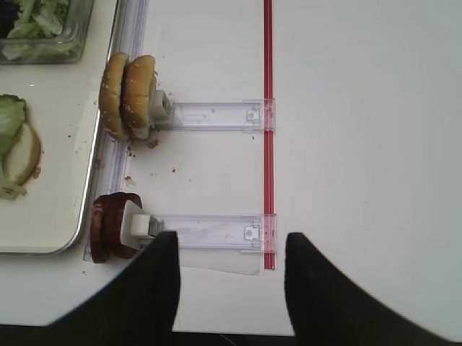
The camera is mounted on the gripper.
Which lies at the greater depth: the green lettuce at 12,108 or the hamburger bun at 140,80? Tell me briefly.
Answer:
The green lettuce, by depth.
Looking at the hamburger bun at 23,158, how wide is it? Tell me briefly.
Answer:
Close to 3.0 centimetres.
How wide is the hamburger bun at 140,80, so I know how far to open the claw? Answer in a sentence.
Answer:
I'd estimate 2.5 centimetres.
